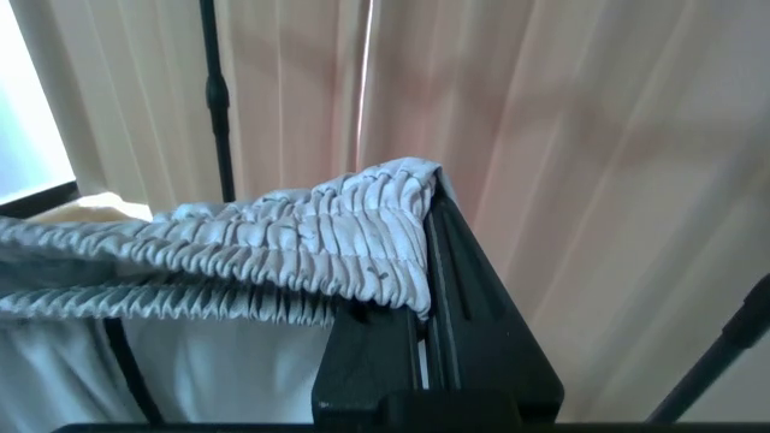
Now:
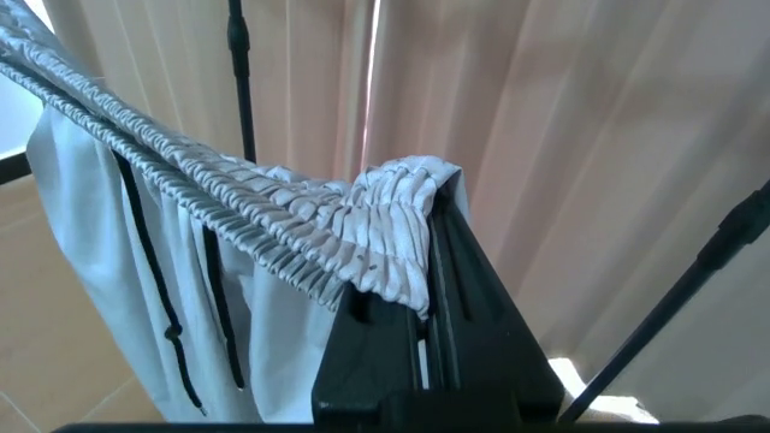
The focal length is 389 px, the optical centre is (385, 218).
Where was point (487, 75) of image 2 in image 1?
[479, 124]
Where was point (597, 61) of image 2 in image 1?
[592, 108]
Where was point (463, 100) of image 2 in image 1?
[455, 150]
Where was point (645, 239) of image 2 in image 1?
[657, 289]
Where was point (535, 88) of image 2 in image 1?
[530, 136]
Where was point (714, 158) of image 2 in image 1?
[724, 203]
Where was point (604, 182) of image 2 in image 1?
[609, 230]
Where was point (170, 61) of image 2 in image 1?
[155, 118]
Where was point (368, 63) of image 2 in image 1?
[355, 115]
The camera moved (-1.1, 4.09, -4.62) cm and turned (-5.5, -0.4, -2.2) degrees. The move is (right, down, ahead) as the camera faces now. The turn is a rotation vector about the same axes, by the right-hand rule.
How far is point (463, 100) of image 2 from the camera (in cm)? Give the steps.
In image 1: (455, 150)
Lens distortion: small
Corrected for the turn = (455, 150) rotated by (5.5, 0.4, 2.2) degrees = (463, 114)
Shift in y = 114 − 100 = 14 px
Pixels from centre = 114 − 218 = -104 px
Depth = (focal length × move down − pixels from centre × move ahead) / shift = (389 × 4.09 − (-104) × (-4.62)) / 14 = (1591.01 − 480.48) / 14 = 1110.53 / 14 = 79.3 cm
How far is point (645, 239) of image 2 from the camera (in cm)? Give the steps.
In image 1: (657, 289)
Lens distortion: small
Corrected for the turn = (657, 289) rotated by (5.5, 0.4, 2.2) degrees = (655, 262)
Shift in y = 262 − 239 = 23 px
Pixels from centre = 262 − 218 = 44 px
Depth = (focal length × move down − pixels from centre × move ahead) / shift = (389 × 4.09 − 44 × (-4.62)) / 23 = (1591.01 − (-203.28)) / 23 = 1794.29 / 23 = 78.0 cm
